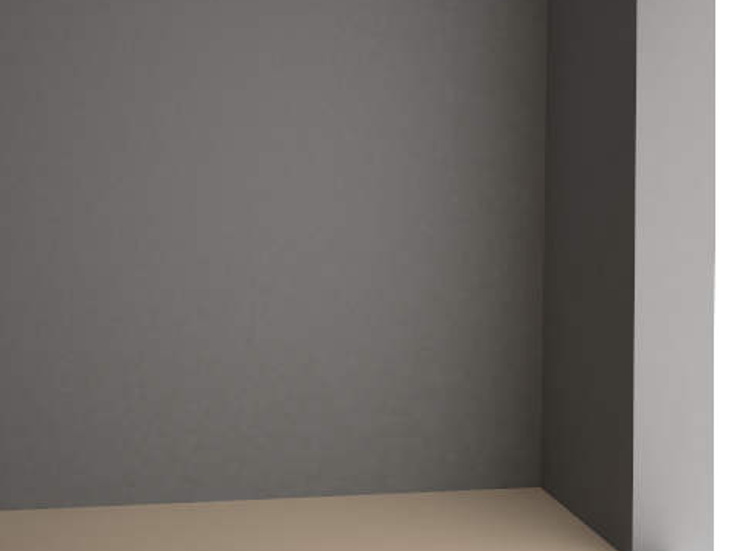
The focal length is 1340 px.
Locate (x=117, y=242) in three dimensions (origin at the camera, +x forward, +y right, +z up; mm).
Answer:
(4987, -907, 112)

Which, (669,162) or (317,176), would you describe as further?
(317,176)

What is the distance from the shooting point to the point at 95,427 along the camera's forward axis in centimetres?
508

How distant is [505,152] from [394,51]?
0.60 metres

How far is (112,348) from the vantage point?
505 cm

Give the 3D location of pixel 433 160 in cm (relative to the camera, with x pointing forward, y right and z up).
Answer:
(527, 26, 43)

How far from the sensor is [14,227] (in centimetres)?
487

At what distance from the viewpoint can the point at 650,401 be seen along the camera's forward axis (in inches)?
190

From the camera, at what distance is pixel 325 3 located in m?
5.05

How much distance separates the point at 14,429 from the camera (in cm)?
500

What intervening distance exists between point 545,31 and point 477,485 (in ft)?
5.72

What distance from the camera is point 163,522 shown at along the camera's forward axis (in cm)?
503

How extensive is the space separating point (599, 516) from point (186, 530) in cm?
143

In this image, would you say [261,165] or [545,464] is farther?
[545,464]

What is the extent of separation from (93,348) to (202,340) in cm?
40

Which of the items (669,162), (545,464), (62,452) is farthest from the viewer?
(545,464)

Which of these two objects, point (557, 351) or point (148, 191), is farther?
point (557, 351)

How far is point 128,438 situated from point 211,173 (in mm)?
983

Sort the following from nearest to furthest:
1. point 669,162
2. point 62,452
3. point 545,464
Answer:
1. point 669,162
2. point 62,452
3. point 545,464

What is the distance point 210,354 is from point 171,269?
0.34 meters

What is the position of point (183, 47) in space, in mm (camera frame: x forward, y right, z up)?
(4926, -675, 819)

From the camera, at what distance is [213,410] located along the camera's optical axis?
17.1ft

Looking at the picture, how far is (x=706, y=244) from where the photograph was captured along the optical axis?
189 inches
